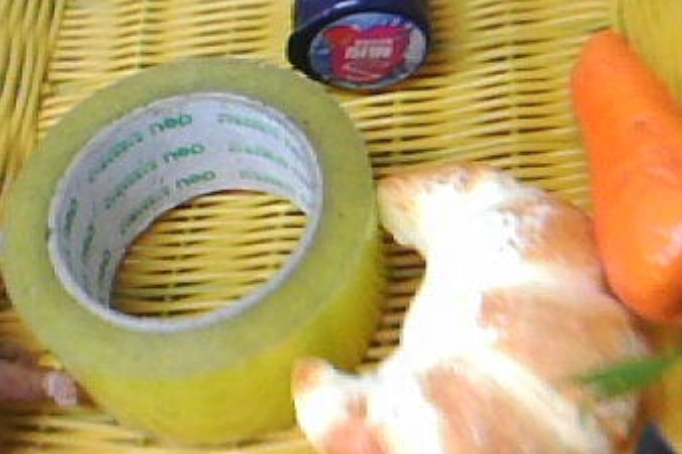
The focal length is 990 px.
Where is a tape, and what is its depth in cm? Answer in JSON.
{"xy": [176, 134], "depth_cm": 32.1}
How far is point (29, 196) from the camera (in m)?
0.299
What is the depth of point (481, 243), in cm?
26.2
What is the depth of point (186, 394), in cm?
26.4
